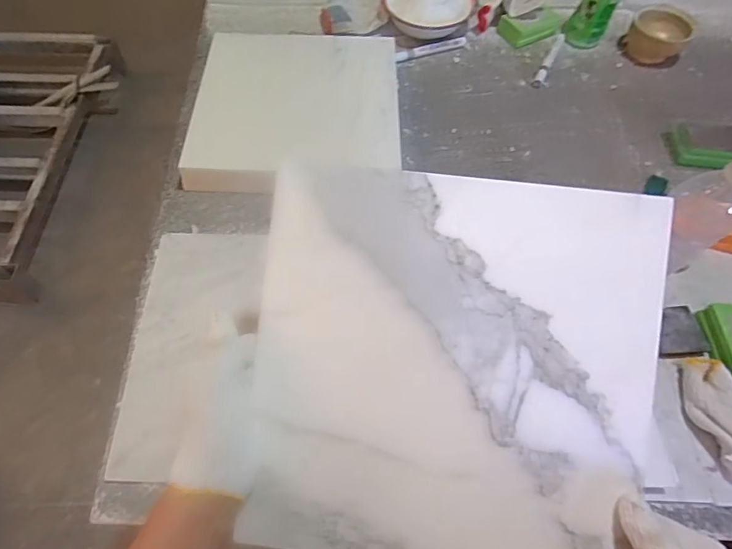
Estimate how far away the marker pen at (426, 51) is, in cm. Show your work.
Opposite edges: (395, 57), (467, 40)
True size parallel to the image plane ~ 13.0 cm
Apparent size = sqrt((467 - 395)**2 + (57 - 40)**2) = 74 px
Focal length ~ 450 px
Distance = focal length * true size / apparent size = 450 * 13.0 / 74 = 79.1 cm
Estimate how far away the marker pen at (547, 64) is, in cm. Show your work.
Opposite edges: (561, 33), (535, 87)
True size parallel to the image plane ~ 10.4 cm
Apparent size = sqrt((561 - 535)**2 + (87 - 33)**2) = 60 px
Distance = focal length * true size / apparent size = 450 * 10.4 / 60 = 78.0 cm
